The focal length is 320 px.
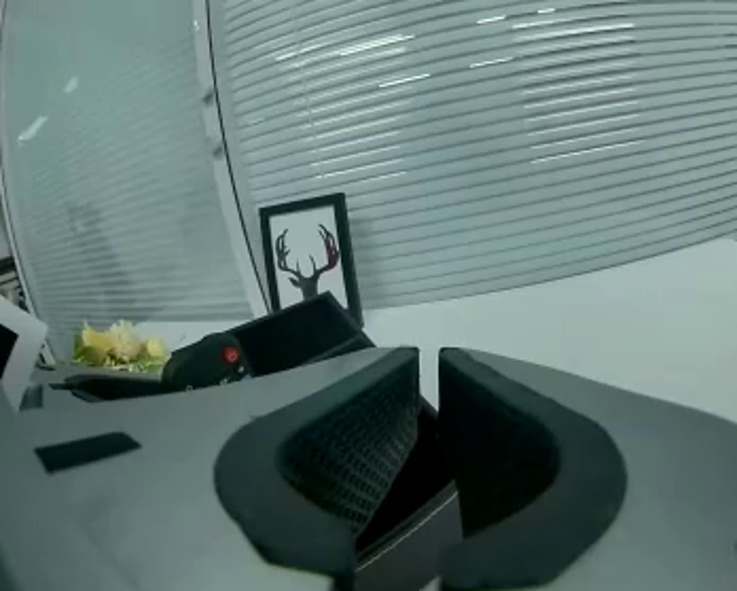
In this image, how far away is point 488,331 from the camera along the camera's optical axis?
0.418 metres

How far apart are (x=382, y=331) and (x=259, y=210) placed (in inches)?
11.05

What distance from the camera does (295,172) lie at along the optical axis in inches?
19.90

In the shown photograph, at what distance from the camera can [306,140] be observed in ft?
1.572

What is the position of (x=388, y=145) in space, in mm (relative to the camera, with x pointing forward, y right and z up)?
(449, 26, 226)

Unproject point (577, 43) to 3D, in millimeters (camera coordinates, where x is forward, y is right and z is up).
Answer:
(308, 307, 360)

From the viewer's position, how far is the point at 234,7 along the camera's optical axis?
41.0cm

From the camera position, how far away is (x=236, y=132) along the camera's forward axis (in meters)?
0.502

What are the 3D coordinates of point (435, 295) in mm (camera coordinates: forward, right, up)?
(529, 109, -2)

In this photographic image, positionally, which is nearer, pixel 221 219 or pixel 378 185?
pixel 378 185

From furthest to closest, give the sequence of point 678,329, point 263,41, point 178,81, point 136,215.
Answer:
point 136,215
point 178,81
point 263,41
point 678,329

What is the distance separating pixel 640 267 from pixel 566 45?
1.233 ft

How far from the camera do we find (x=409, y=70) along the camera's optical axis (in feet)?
1.291

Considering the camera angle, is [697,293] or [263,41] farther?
[263,41]

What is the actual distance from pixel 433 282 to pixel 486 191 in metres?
0.171

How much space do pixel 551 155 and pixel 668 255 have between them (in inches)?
10.77

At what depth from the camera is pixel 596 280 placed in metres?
0.423

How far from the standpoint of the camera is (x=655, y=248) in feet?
1.328

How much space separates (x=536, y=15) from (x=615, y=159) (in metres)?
0.261

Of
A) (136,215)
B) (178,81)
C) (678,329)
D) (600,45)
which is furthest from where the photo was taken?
(136,215)

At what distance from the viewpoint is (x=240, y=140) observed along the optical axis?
1.664 ft

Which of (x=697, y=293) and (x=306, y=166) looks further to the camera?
(x=306, y=166)

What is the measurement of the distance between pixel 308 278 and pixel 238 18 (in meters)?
0.476
